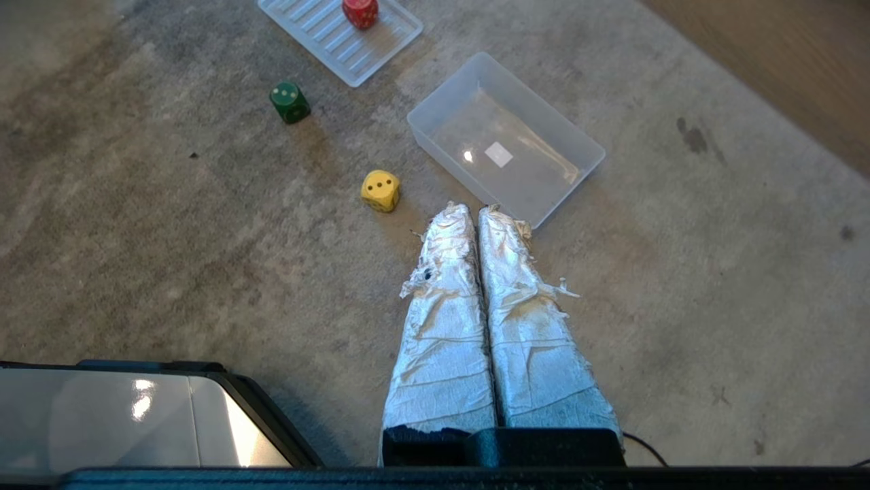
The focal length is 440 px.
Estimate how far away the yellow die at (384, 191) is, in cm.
68.2
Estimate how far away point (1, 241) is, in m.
0.699
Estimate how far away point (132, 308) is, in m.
0.672
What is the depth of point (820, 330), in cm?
67.5
